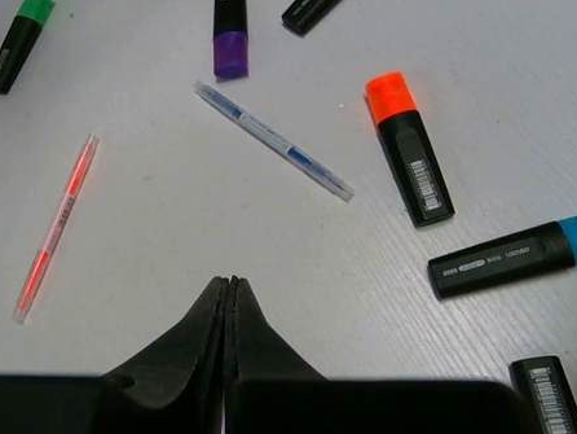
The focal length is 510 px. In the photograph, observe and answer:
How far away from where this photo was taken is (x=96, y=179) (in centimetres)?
39.0

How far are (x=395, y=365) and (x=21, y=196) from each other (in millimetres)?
317

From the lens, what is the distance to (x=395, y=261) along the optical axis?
0.317m

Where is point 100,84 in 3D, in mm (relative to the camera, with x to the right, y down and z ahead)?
(-160, -112, 423)

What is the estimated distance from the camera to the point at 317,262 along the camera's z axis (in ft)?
1.074

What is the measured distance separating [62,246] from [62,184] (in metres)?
0.053

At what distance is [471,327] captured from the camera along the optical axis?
295 mm

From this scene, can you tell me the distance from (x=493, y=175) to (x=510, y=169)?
10mm

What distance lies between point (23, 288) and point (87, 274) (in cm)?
5.2

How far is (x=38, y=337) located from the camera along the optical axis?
1.153ft

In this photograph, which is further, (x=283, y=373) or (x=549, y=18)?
(x=549, y=18)

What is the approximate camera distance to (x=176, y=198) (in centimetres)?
36.7

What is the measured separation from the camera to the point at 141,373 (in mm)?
78

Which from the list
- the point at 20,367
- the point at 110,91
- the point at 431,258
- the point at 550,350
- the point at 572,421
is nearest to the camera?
the point at 572,421

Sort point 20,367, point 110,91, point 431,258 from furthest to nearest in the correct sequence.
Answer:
point 110,91 > point 20,367 > point 431,258

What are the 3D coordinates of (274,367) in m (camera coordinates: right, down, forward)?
(-0.002, 0.025, 0.083)

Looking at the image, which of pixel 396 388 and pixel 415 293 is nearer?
pixel 396 388

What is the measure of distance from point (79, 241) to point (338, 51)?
240mm

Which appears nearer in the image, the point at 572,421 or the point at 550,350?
the point at 572,421

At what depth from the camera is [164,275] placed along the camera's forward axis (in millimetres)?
347

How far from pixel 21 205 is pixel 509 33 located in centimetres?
38.5

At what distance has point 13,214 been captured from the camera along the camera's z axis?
1.297 ft

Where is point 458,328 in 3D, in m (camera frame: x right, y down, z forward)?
(0.097, 0.064, 0.296)
